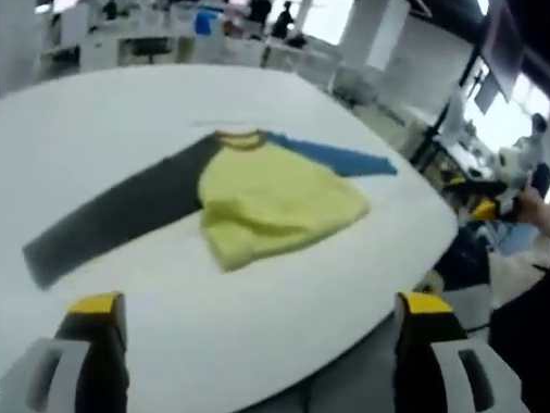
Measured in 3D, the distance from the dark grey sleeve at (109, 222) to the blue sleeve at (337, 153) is 57.7 centimeters.
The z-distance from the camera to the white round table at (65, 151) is 33.7 centimeters.
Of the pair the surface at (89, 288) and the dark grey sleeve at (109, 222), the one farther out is the dark grey sleeve at (109, 222).
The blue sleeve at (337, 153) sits 62.9 centimeters from the camera.
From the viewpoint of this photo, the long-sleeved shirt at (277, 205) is 41.8 centimeters away.
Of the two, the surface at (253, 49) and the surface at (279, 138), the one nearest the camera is the surface at (279, 138).
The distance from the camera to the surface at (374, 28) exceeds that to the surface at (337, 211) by 245.2 centimeters.
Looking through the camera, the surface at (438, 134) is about 81.2 centimeters away.
